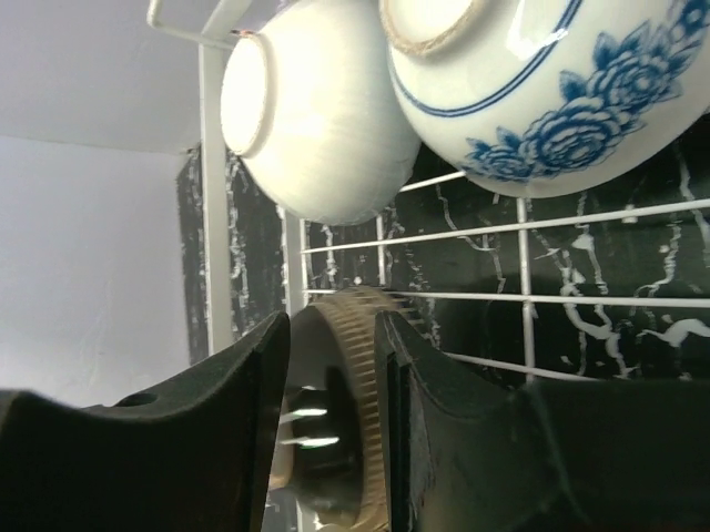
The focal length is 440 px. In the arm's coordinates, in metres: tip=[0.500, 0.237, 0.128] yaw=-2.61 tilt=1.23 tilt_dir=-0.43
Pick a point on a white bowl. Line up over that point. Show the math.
White bowl: pixel (544, 96)
Where the gripper would land: (526, 305)
Gap right in the picture ≈ 0.065 m
Gap up in the picture ≈ 0.061 m
Picture right, in the arm's axes = (cos(yaw), sin(yaw)) = (cos(-2.61), sin(-2.61)) = (-0.862, -0.507)
Picture up, in the arm's axes = (-sin(yaw), cos(yaw)) = (0.507, -0.862)
Move = gap right × picture right + gap up × picture up = 0.065 × (-0.862, -0.507) + 0.061 × (0.507, -0.862) = (-0.025, -0.086) m
Goal = tip + move = (0.500, 0.237) + (-0.025, -0.086) = (0.475, 0.151) m
Distance to move = √((-0.025)² + (-0.086)²) = 0.090 m
Lined up before moving (within 0.02 m)? 0.090 ≥ 0.02, so no
